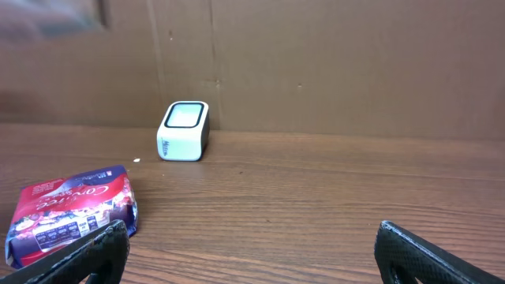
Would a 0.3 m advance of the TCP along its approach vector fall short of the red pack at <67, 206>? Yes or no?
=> no
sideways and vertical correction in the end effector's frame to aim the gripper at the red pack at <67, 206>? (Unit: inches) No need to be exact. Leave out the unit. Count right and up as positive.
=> [-9, -5]
